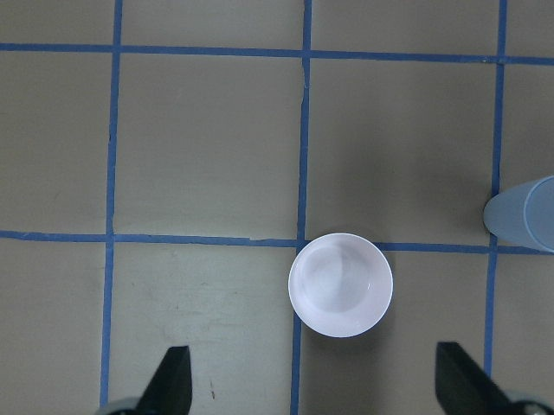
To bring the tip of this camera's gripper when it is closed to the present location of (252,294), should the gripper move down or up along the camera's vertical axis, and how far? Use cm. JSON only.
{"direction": "down", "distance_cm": 4.9}

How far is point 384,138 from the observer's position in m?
0.498

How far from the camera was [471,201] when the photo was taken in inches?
19.57

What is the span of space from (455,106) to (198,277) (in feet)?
1.257

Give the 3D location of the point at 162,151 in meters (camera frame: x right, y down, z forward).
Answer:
(-0.146, -0.072, 0.500)

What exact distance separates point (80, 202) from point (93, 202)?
1.5 cm

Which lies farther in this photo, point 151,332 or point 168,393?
point 151,332

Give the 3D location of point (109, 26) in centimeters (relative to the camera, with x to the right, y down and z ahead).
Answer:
(-21.2, -22.8, 50.0)

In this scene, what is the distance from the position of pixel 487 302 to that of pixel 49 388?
1.829ft

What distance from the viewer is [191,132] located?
19.67 inches

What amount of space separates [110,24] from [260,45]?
0.190 m

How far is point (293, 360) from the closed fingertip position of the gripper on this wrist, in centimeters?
36.4

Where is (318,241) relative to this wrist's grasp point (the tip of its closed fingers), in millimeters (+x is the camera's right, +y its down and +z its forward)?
(33, -19, 308)

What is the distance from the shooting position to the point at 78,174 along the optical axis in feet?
1.642

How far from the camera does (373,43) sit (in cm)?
49.7

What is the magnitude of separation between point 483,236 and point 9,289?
1.948ft

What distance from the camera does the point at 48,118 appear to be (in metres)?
0.501

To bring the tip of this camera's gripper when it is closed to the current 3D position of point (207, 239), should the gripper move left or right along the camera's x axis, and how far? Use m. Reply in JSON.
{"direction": "left", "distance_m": 0.102}

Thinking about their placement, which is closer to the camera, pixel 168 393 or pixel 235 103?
pixel 168 393

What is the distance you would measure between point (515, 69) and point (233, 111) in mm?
354

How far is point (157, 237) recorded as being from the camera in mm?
500

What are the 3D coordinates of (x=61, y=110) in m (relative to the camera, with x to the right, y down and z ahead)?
(-0.272, -0.124, 0.500)

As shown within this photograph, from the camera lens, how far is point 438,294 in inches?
19.59

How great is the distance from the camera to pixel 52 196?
1.643 feet
